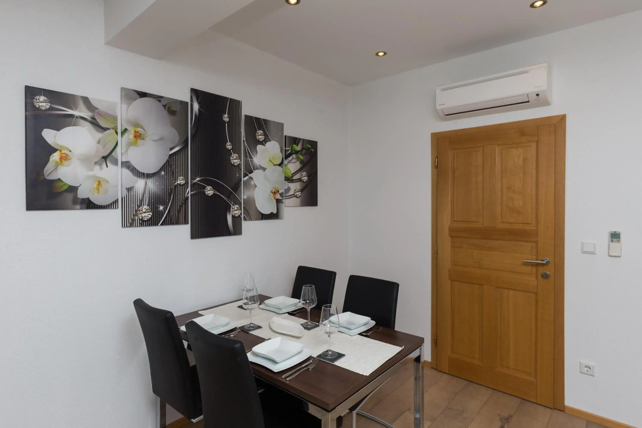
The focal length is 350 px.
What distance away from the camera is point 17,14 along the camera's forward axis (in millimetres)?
1700

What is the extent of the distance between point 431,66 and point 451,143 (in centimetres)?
74

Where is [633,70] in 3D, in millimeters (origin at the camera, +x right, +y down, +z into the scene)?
(2065, -944, 2293)

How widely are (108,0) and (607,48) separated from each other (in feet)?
10.4

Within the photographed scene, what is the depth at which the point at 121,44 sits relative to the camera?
2.00m

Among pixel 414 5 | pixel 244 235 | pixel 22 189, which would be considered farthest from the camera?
pixel 244 235

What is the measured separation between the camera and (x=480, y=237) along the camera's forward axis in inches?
115

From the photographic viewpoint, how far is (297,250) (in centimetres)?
320

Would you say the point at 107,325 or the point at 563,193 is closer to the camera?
the point at 107,325

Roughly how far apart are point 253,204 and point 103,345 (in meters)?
1.34

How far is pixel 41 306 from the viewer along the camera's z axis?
1771 millimetres

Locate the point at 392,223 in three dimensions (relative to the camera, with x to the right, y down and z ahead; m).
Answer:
(0.71, 0.10, 3.47)

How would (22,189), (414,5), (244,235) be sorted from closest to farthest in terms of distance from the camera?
(22,189), (414,5), (244,235)

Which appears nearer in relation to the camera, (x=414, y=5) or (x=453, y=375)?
(x=414, y=5)

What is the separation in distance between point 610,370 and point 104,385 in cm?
326

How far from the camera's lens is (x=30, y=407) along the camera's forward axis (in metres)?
1.73

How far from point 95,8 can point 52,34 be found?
0.29m

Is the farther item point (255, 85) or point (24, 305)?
point (255, 85)

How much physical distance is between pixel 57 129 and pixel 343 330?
1875 millimetres

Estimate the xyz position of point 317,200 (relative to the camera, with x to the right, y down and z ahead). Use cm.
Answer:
(-3, -13, 341)

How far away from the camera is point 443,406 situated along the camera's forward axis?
2.60 m

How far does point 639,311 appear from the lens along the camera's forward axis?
2287 mm

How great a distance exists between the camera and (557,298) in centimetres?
257
